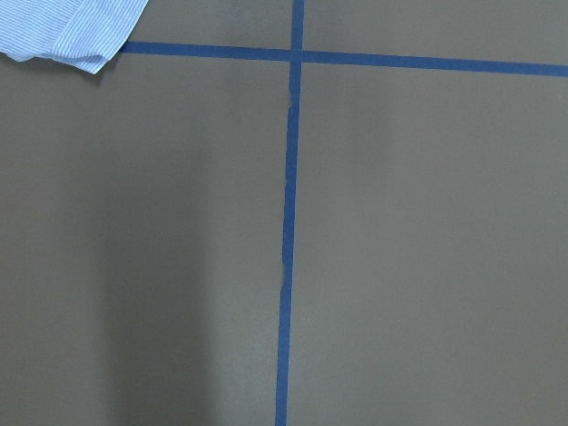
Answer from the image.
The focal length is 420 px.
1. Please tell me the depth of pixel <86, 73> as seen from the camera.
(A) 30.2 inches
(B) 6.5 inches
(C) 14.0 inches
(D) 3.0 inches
(C)
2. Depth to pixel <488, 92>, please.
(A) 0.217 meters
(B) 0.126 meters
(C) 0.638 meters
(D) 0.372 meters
(D)
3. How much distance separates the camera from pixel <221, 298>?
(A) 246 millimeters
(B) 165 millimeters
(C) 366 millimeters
(C)
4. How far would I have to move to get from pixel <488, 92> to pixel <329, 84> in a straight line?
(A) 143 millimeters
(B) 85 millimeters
(A)
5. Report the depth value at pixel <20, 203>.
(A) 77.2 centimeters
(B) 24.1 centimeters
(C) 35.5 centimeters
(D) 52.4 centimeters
(C)
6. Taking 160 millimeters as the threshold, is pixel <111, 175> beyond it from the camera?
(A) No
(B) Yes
(B)
